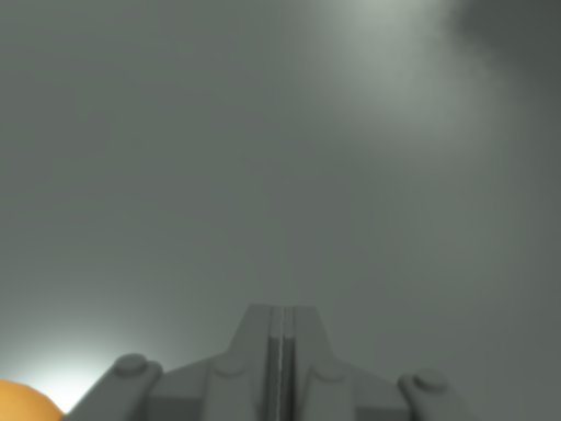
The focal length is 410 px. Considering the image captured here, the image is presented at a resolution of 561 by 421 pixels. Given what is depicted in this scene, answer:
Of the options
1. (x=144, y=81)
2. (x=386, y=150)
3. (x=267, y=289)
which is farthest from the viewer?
(x=386, y=150)

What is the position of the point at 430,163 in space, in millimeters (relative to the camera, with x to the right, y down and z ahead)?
(72, -22, 200)

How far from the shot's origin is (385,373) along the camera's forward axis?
127 millimetres

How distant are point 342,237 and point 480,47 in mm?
239

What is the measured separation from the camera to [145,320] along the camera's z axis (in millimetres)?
115

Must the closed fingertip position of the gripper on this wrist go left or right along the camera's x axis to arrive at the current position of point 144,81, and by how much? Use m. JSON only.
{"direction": "left", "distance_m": 0.058}

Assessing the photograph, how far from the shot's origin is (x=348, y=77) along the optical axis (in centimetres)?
22.7

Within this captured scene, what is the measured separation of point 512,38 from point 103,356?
1.241 feet

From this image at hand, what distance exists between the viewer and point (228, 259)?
0.14 meters

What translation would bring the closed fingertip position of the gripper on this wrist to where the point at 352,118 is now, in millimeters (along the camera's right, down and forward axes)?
(35, -77, 107)

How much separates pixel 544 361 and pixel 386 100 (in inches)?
5.56

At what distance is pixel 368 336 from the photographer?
13.3 cm

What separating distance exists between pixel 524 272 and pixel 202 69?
16.6cm

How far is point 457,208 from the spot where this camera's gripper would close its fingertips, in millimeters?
123

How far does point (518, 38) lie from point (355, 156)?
259mm

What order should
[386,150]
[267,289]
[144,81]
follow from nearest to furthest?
1. [267,289]
2. [144,81]
3. [386,150]

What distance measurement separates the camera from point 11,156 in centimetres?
13.4

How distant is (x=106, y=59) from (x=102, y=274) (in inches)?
4.07

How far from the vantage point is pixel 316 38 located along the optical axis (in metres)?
0.24

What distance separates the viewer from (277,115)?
188 mm

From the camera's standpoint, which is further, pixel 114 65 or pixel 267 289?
pixel 114 65

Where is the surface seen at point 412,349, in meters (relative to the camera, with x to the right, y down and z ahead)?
(0.043, 0.045, 0.135)

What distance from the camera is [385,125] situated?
209 millimetres

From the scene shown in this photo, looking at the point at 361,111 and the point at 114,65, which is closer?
the point at 114,65

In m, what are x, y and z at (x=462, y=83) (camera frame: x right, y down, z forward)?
(0.116, -0.080, 0.264)
